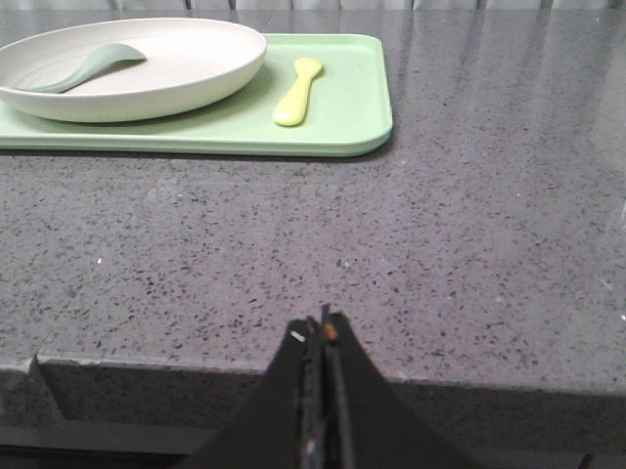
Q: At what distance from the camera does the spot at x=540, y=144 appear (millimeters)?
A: Looks like 315 mm.
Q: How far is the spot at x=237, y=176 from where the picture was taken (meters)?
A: I'd say 0.289 m.
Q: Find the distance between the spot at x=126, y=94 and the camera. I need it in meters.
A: Its depth is about 0.311 m.
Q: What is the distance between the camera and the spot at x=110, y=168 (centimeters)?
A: Approximately 29.9 cm.
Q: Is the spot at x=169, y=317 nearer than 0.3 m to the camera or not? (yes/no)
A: Yes
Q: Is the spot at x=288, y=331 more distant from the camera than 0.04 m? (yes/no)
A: Yes
